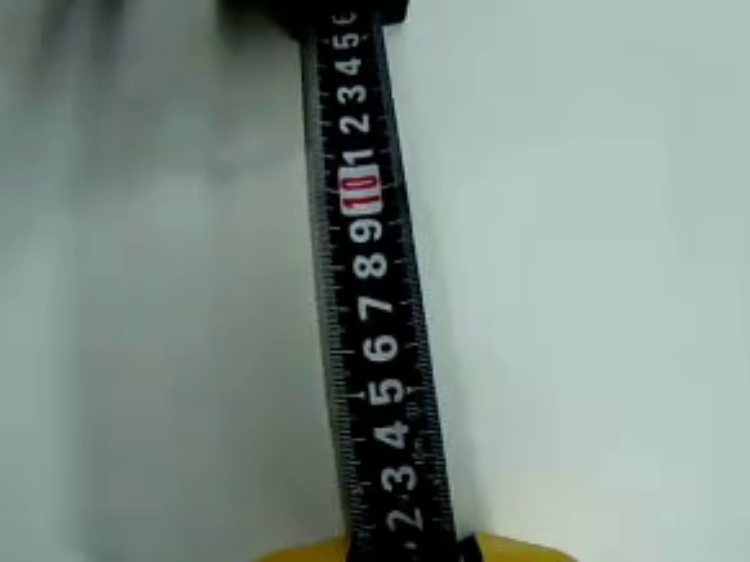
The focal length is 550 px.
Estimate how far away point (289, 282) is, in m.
0.141
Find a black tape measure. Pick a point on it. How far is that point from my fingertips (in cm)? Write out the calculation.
Where the fingertips would meet: pixel (435, 531), depth ≈ 12.5 cm
Black tape measure: pixel (375, 341), depth ≈ 11.8 cm
Ahead = object depth - fingertip depth = 11.8 - 12.5 = -0.7 cm
Right of the fingertips ≈ -1.4 cm
Down from the fingertips ≈ -4.9 cm
Straight-line distance = √(ahead² + right² + down²) = √((-0.7)² + (-1.4)² + (-4.9)²) = 5.1 cm
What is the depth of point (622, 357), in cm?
13.4
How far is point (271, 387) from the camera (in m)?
0.135
